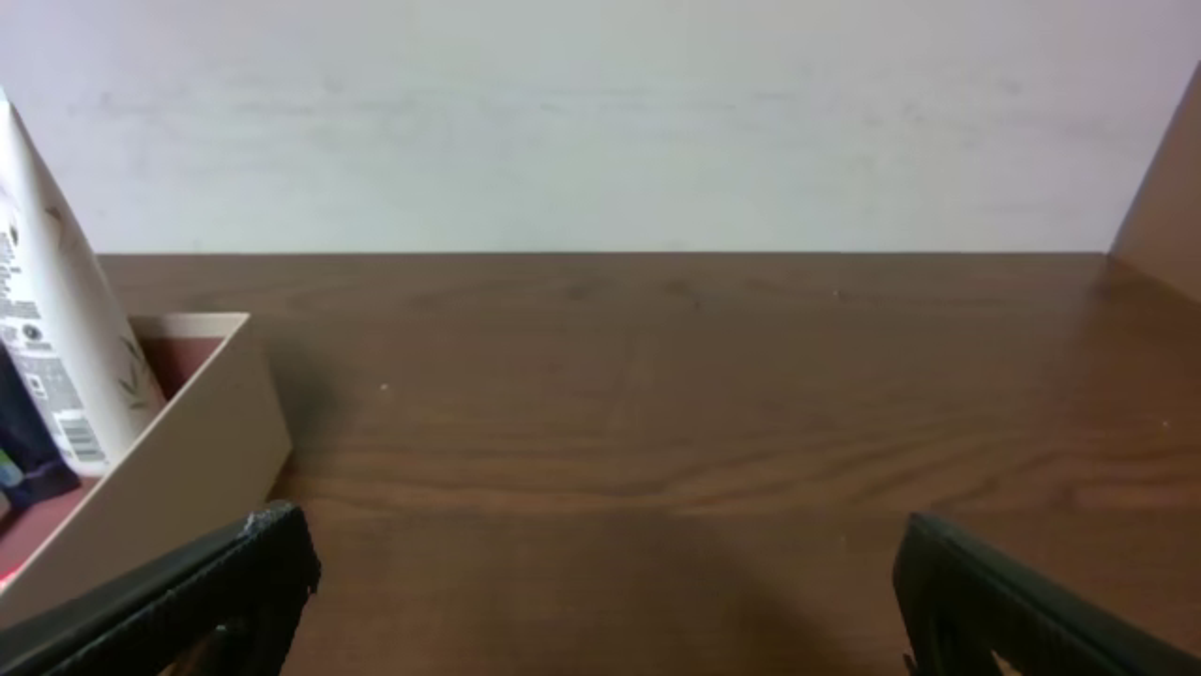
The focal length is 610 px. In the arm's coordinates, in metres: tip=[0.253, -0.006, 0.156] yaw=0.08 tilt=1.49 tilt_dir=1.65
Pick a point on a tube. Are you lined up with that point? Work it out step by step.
Tube: pixel (68, 338)
Where the gripper would land if lowered straight down: below the image
Gap right in the image ≈ -0.236 m
Gap up in the image ≈ 0.164 m
Image right, in the arm's axes = (cos(yaw), sin(yaw)) = (cos(0.08), sin(0.08)) = (0.997, 0.080)
Image up, in the arm's axes = (-sin(yaw), cos(yaw)) = (-0.080, 0.997)
Move = gap right × image right + gap up × image up = -0.236 × (0.997, 0.080) + 0.164 × (-0.080, 0.997) = (-0.248, 0.145) m
Goal = tip + move = (0.253, -0.006) + (-0.248, 0.145) = (0.005, 0.139) m
Length of the move = √((-0.248)² + 0.145²) = 0.287 m
Lined up (within 0.02 m)? 0.287 ≥ 0.02, so no
